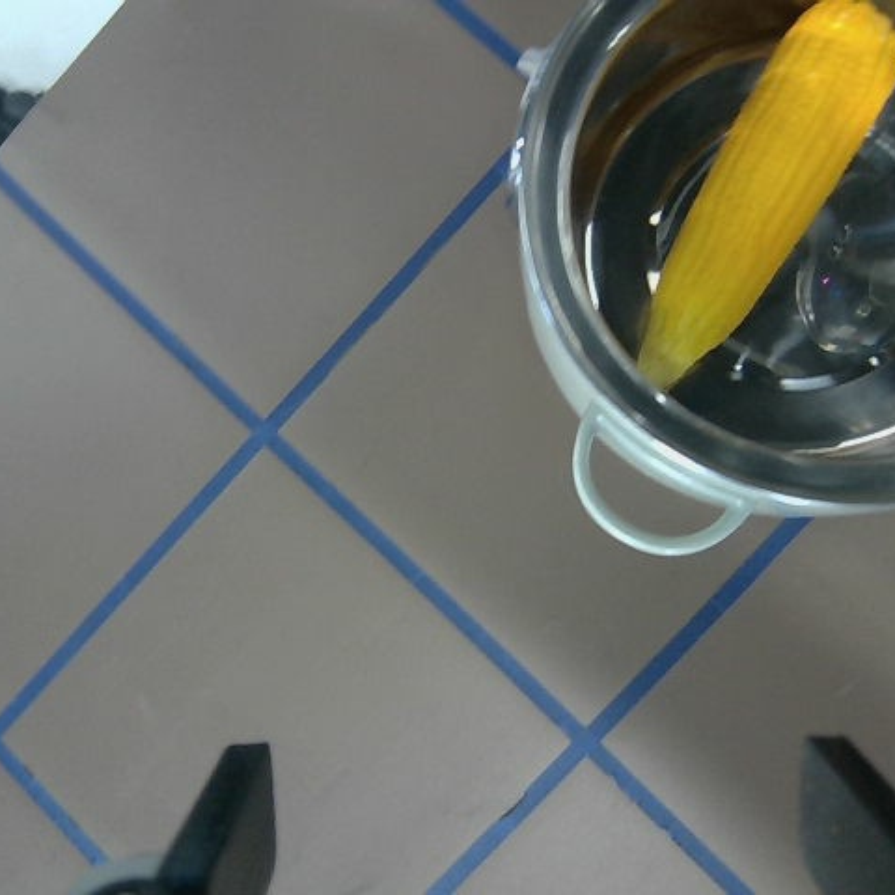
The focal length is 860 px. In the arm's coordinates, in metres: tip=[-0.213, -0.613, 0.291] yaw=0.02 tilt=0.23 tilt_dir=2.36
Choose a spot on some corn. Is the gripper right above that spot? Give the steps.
Corn: at (826, 82)
Going straight down, the gripper lands at: (579, 595)
Gap right in the image ≈ 0.106 m
Gap up in the image ≈ 0.214 m
Image right, in the arm's axes = (cos(yaw), sin(yaw)) = (cos(0.02), sin(0.02)) = (1.000, 0.020)
Image up, in the arm's axes = (-sin(yaw), cos(yaw)) = (-0.020, 1.000)
Move = gap right · image right + gap up · image up = 0.106 · (1.000, 0.020) + 0.214 · (-0.020, 1.000) = (0.102, 0.216) m
New position = tip + move = (-0.213, -0.613) + (0.102, 0.216) = (-0.111, -0.397) m
Distance to move = √(0.102² + 0.216²) = 0.239 m
Lined up (within 0.02 m)? 0.239 ≥ 0.02, so no
